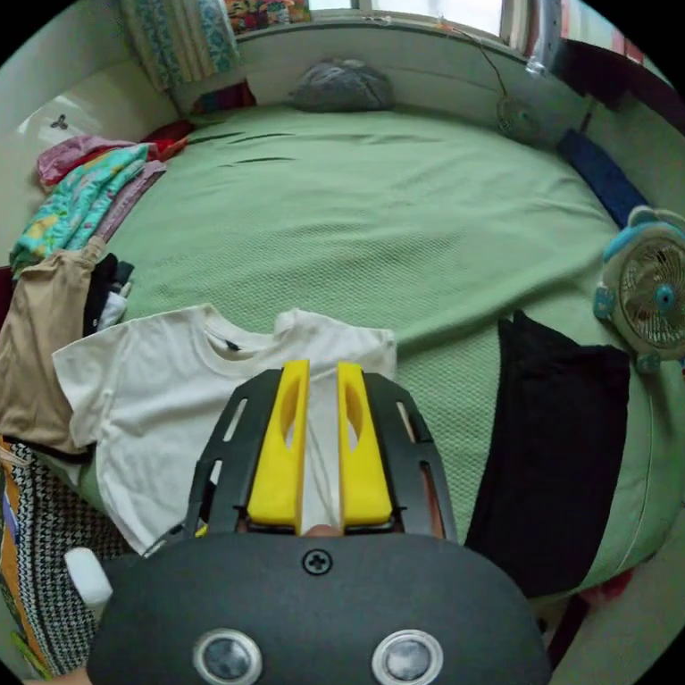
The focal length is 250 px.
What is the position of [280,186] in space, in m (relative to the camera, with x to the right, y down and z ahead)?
(-0.146, -0.397, 0.556)

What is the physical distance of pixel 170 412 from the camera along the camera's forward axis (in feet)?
1.046

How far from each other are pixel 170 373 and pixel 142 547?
12.32 inches

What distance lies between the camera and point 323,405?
12.56 inches

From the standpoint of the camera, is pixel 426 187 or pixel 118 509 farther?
pixel 426 187

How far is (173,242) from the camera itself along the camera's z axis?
48.4 cm

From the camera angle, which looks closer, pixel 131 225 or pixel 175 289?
pixel 175 289

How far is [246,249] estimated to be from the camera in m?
0.450

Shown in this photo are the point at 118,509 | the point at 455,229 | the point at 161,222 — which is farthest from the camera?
the point at 161,222

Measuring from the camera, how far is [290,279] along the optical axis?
41.4cm

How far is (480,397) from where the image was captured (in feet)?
1.036

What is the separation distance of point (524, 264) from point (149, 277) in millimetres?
780

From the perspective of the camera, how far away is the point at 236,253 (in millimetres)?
448

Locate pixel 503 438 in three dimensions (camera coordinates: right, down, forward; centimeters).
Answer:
(22.0, 12.2, 28.3)

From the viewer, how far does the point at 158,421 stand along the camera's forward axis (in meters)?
0.317

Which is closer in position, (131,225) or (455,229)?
(455,229)

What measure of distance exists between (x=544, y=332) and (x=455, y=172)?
540mm

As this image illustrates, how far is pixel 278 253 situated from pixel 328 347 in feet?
0.740

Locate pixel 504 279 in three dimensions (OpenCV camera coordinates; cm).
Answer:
(29.6, -12.1, 40.3)

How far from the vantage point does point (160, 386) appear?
336 millimetres

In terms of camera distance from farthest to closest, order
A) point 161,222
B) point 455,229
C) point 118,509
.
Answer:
point 161,222
point 455,229
point 118,509

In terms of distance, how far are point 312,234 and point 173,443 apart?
43.9cm

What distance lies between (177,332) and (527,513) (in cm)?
61.3
